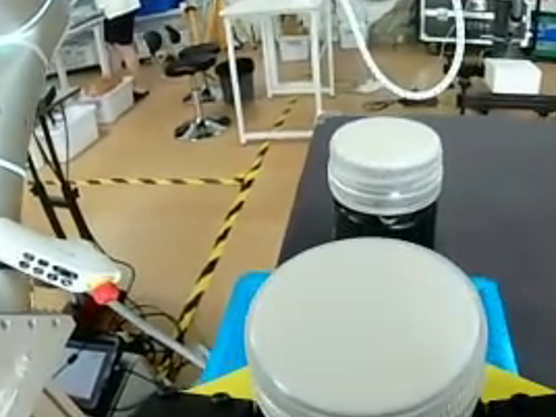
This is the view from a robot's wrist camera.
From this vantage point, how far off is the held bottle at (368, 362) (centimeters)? It's 6.6 cm away.
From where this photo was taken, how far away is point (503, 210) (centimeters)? 42.2 cm, roughly.
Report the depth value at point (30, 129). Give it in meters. 0.459 m.
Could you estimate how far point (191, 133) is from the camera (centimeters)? 256.4 cm.
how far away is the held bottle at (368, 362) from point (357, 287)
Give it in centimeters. The distance is about 1.5 cm.
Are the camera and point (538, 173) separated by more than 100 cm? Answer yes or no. No.
